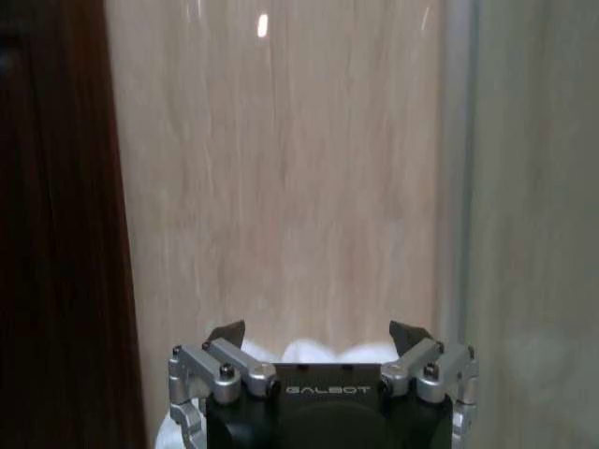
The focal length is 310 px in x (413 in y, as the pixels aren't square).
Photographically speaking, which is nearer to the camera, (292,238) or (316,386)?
(316,386)

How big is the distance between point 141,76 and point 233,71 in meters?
0.12

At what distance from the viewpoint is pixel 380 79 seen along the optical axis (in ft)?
1.27

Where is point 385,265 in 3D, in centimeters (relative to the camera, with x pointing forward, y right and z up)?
(41.2, 11.1, -3.8)

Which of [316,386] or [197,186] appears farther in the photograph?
[197,186]

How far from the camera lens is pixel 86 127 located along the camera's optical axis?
38.0 cm

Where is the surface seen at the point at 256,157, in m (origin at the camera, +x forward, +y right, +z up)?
(0.398, -0.061, 0.069)

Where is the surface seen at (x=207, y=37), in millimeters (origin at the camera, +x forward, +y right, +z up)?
(383, -122, 181)

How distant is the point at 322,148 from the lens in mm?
397

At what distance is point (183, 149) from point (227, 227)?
9.6 cm

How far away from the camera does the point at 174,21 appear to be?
38.0 cm

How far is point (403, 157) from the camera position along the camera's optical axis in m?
0.40

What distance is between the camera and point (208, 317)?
1.395 feet

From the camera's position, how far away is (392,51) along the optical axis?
0.38m

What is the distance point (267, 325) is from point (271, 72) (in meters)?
0.25

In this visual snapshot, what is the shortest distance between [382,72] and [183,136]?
264 millimetres

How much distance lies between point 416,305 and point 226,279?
10.35 inches

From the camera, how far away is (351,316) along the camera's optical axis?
1.378 ft

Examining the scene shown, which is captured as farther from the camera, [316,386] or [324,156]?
[324,156]

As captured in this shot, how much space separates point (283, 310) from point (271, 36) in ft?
0.89

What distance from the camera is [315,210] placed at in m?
0.41
